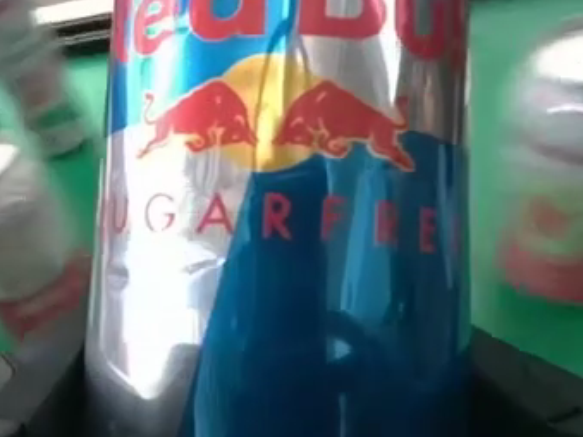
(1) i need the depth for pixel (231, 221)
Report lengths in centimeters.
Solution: ~6.5 centimeters.
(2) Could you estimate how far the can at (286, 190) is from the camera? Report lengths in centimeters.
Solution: ~6.5 centimeters.
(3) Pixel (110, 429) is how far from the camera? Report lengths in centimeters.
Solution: ~6.6 centimeters.
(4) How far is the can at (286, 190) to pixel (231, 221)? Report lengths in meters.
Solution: ~0.007 meters.
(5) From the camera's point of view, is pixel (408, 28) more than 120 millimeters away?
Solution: No.
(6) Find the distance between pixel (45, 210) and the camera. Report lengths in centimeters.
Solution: ~27.0 centimeters.
